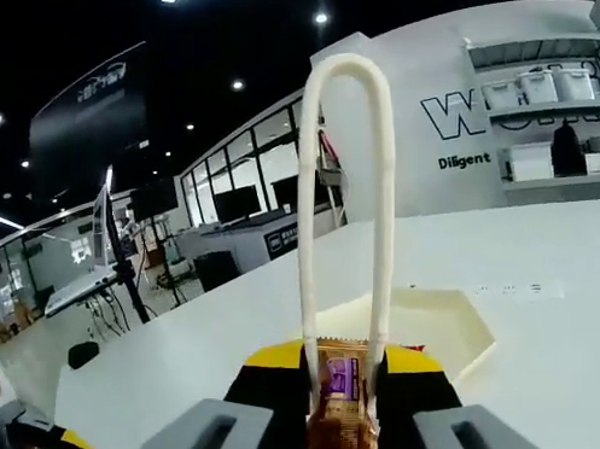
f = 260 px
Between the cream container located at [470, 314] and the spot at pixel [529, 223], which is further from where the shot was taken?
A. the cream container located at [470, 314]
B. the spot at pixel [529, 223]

B. the spot at pixel [529, 223]

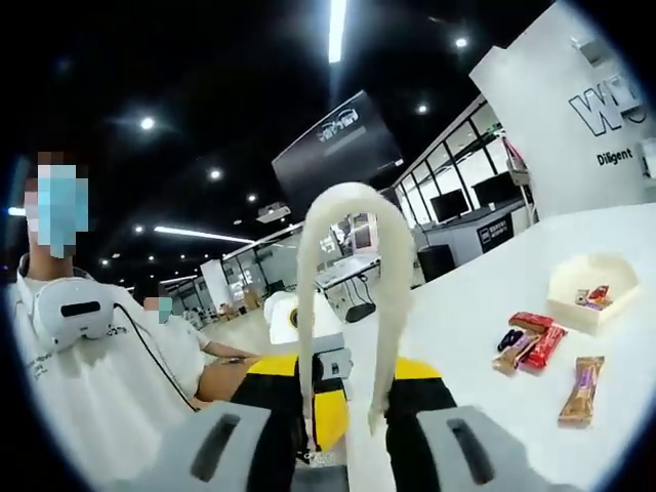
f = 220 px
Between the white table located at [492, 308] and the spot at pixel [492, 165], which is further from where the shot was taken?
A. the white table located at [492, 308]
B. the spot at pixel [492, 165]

B. the spot at pixel [492, 165]

